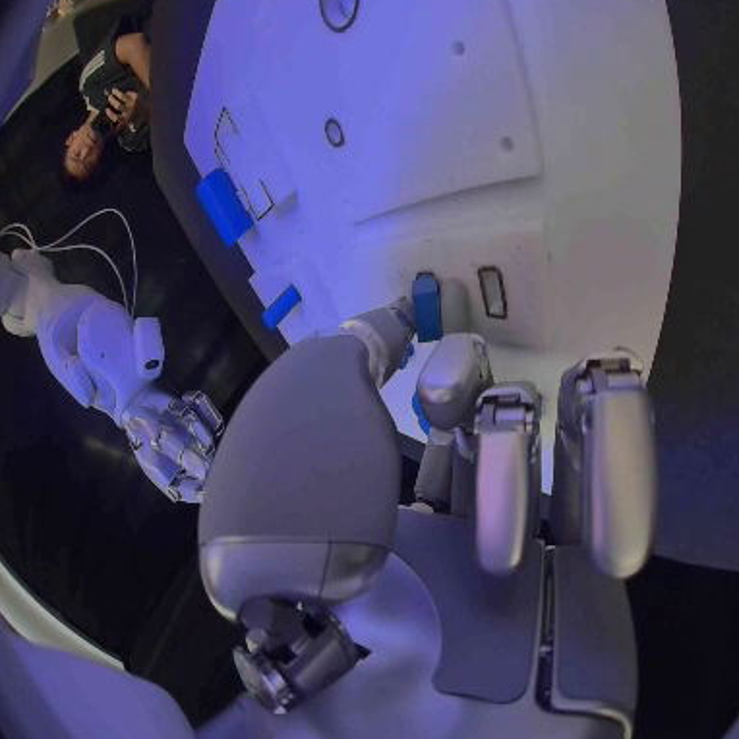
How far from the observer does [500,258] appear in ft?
0.328

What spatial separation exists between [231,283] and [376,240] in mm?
398

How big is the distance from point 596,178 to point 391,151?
0.084m

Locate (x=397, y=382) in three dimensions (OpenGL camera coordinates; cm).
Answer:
(2.7, -1.0, -25.8)

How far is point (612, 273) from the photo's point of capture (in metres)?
0.072

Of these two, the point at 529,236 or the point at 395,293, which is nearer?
the point at 529,236

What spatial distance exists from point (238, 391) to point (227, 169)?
1167 millimetres

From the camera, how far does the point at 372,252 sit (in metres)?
0.149

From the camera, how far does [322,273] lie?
0.214 metres

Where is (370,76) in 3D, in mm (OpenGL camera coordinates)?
(-3, 98, -83)

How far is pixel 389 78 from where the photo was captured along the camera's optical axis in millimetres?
79

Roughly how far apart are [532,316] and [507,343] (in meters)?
0.030

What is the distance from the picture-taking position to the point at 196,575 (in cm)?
92.7

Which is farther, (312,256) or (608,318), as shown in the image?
(312,256)

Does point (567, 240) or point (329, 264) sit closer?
point (567, 240)

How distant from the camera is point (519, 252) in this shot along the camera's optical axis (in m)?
0.092

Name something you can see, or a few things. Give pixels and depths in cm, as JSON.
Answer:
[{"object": "small blue peg", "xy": [426, 306], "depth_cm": 12.5}]

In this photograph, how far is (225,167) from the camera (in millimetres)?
187
